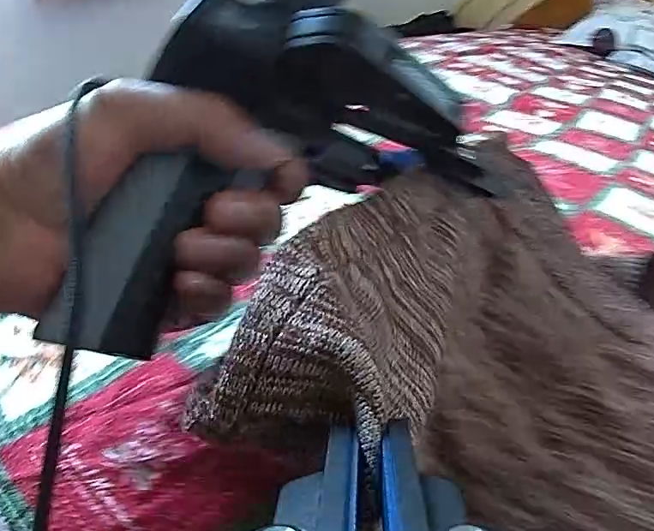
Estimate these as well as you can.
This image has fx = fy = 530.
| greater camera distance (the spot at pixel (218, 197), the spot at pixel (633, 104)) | The spot at pixel (633, 104) |
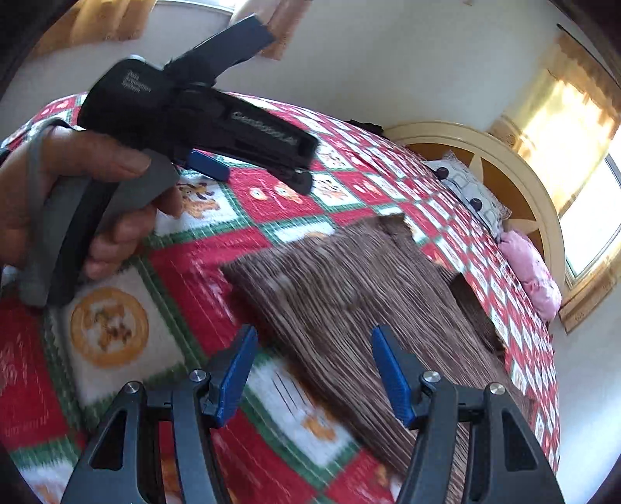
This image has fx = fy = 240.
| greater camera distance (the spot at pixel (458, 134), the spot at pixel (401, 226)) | The spot at pixel (458, 134) |
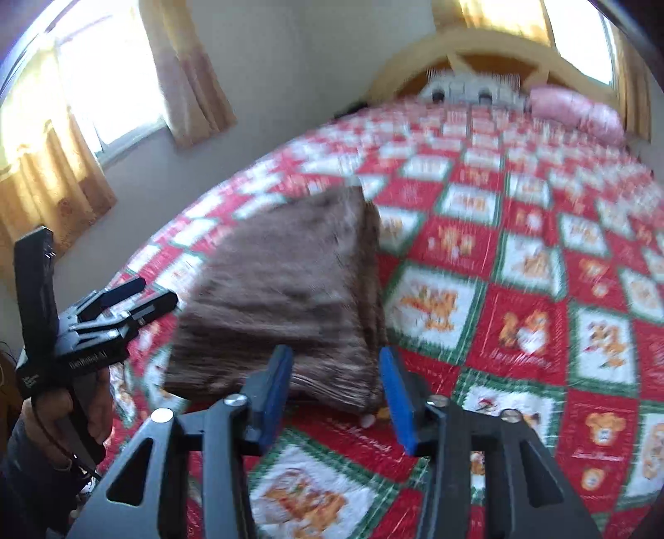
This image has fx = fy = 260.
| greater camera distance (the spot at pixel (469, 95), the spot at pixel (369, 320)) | The spot at pixel (469, 95) |
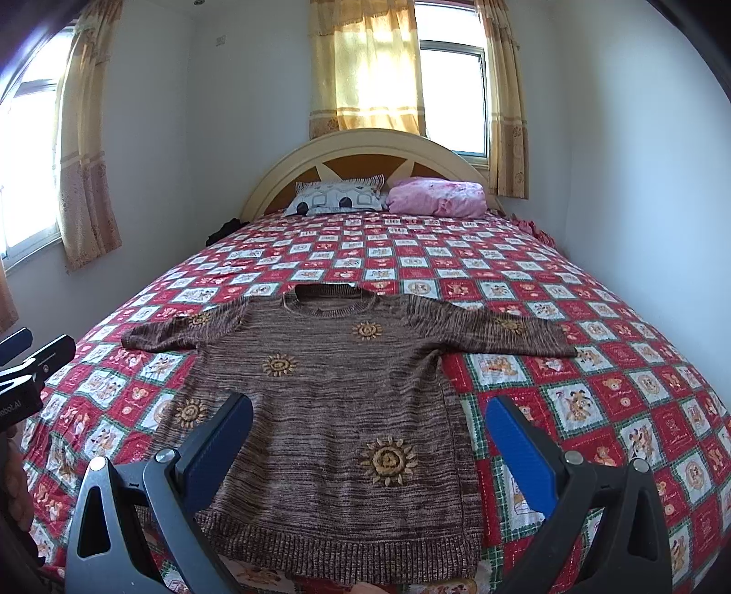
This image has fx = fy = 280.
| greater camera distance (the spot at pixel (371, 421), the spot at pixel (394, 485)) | The spot at pixel (371, 421) |
